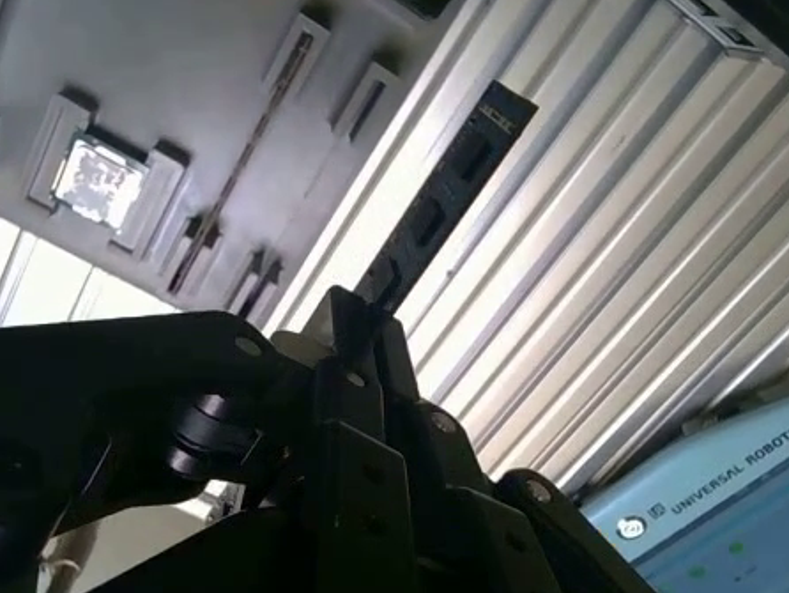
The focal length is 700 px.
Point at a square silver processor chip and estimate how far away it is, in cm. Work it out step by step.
Pixel: (98, 183)
Edge pixels: (62, 164), (136, 203)
Apparent span = sqrt((136 - 62)^2 + (203 - 164)^2) = 84 px
Real span ≈ 3.7 cm
Depth = focal length * real span / apparent span = 700 * 3.7 / 84 = 30.8 cm
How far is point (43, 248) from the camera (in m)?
0.358
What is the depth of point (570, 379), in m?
0.395
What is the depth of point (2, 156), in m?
0.328
